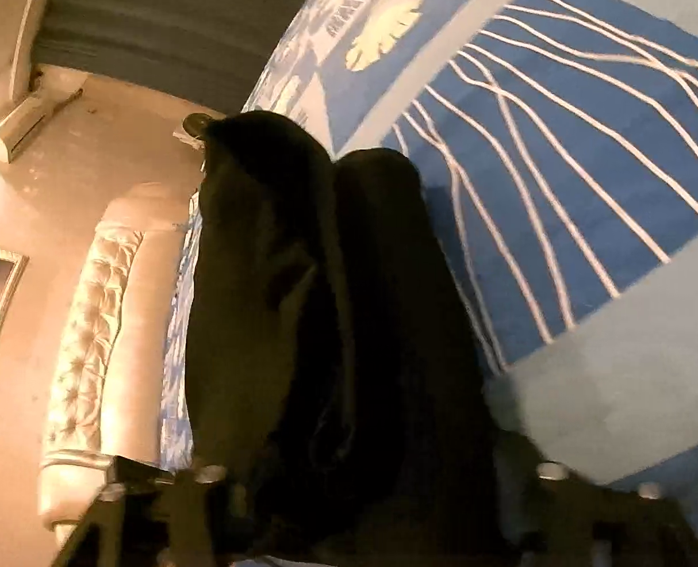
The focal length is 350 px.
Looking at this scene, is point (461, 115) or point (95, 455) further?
point (95, 455)

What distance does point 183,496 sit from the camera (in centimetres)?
6.9

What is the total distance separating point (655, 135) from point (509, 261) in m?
0.066

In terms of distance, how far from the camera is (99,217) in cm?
189.1

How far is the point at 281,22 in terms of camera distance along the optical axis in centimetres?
220.8

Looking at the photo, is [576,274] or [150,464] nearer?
[576,274]

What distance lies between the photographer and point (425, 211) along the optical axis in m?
0.137

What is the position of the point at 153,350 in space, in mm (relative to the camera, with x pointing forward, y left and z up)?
(1374, 868, -273)

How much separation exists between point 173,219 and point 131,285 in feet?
1.549

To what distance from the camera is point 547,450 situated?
3.10 inches

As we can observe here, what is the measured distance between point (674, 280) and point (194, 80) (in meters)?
3.375

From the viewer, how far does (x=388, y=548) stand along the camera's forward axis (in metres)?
0.085

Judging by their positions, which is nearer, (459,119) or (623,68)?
(623,68)

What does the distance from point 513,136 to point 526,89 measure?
24 mm

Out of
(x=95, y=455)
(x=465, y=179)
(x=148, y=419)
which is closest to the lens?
(x=465, y=179)

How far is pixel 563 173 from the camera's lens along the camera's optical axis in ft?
0.314

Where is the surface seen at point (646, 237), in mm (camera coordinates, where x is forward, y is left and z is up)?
(68, -77, 14)

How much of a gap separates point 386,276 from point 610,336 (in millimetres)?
72

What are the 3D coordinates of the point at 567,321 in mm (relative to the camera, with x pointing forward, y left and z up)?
(85, -61, -10)

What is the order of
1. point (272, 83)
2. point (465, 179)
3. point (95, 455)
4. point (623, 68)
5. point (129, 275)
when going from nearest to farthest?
point (623, 68) → point (465, 179) → point (272, 83) → point (95, 455) → point (129, 275)

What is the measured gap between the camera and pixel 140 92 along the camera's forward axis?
8.184 feet

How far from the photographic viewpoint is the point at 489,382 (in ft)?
0.339
